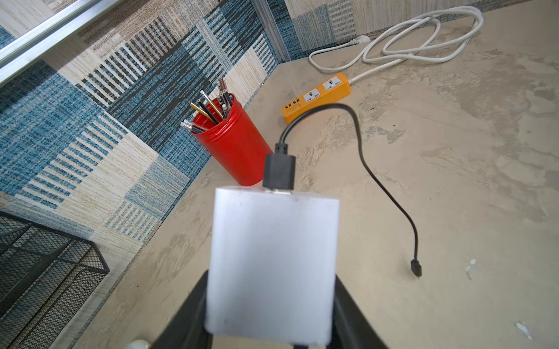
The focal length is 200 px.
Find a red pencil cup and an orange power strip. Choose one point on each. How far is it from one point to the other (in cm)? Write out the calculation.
Red pencil cup: pixel (233, 142), depth ≈ 35.0 cm
Orange power strip: pixel (332, 90), depth ≈ 43.5 cm
Gap in the image plane ≈ 23.7 cm
Depth gap = 43.5 - 35.0 = 8.5 cm
Straight-line distance = sqrt(gap in the image plane^2 + depth gap^2) = sqrt(23.7^2 + 8.5^2) = 25.2 cm
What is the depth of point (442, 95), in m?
0.32
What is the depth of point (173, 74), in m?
0.52
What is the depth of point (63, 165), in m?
0.39
